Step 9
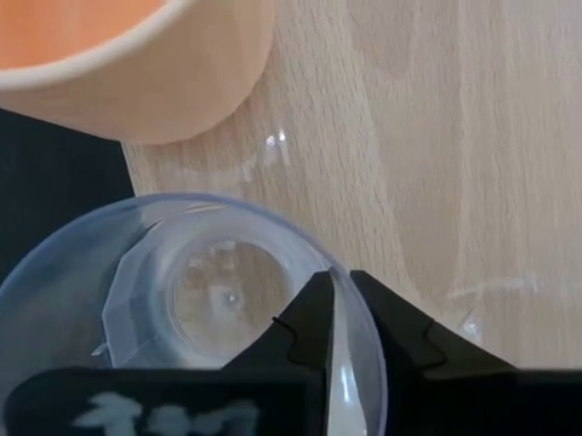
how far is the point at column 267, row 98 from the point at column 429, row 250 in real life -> around 3.2 in
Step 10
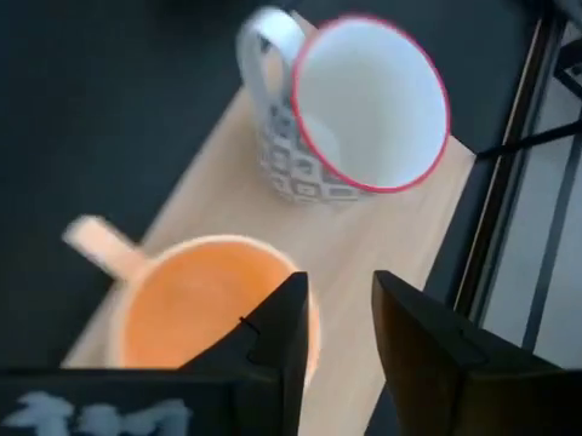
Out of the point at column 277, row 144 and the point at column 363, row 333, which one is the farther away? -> the point at column 363, row 333
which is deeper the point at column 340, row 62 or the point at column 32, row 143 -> the point at column 32, row 143
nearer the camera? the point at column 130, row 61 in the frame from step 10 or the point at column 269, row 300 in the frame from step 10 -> the point at column 269, row 300 in the frame from step 10
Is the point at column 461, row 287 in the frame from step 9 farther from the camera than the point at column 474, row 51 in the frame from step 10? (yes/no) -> no
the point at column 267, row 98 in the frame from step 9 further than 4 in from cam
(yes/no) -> yes
